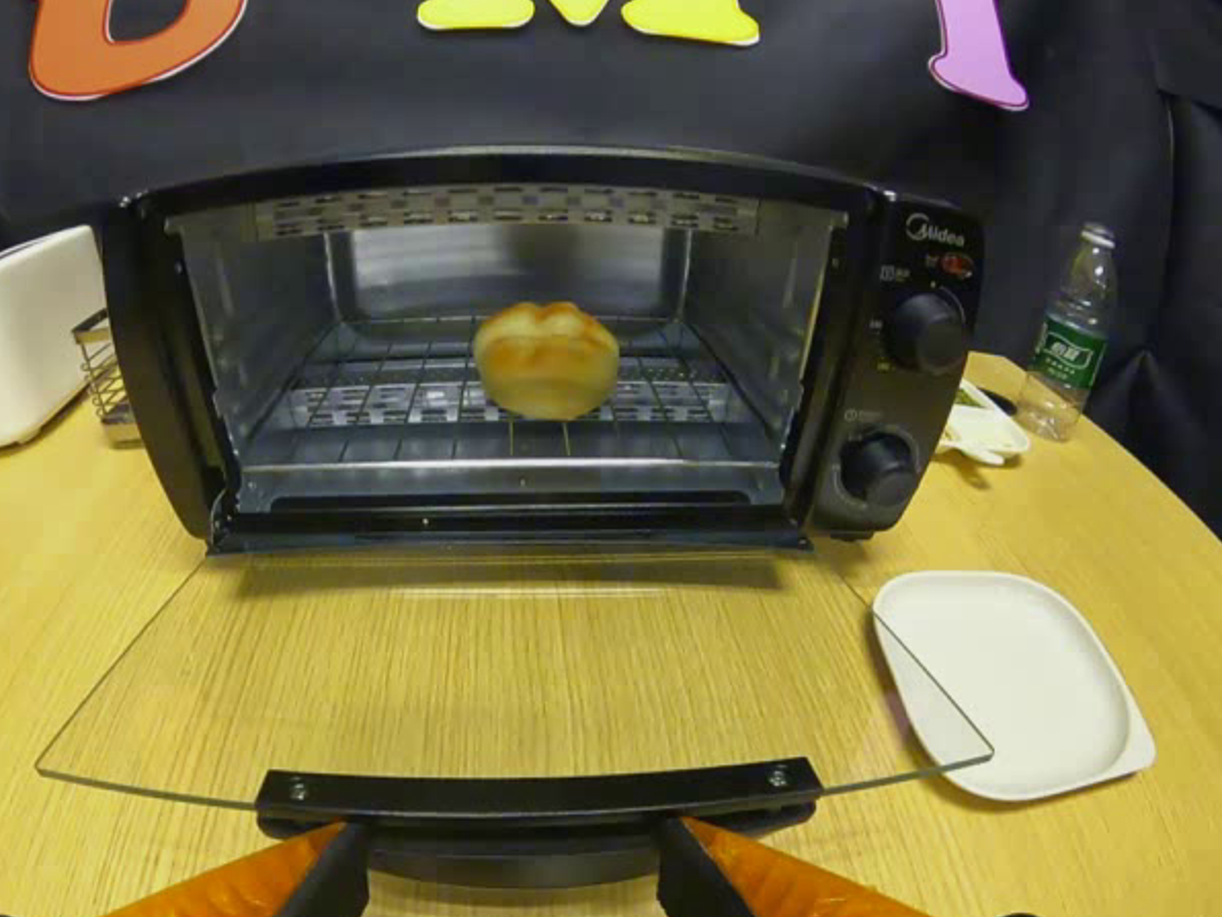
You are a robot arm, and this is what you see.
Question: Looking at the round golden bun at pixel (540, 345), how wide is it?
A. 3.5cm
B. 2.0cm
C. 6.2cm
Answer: C

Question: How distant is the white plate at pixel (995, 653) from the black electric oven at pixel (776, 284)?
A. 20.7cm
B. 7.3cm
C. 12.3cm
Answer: A

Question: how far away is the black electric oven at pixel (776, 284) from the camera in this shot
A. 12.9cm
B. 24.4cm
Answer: B

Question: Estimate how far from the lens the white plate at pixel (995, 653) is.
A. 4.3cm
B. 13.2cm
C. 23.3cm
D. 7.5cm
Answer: C

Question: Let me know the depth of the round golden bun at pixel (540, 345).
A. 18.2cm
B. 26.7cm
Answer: B

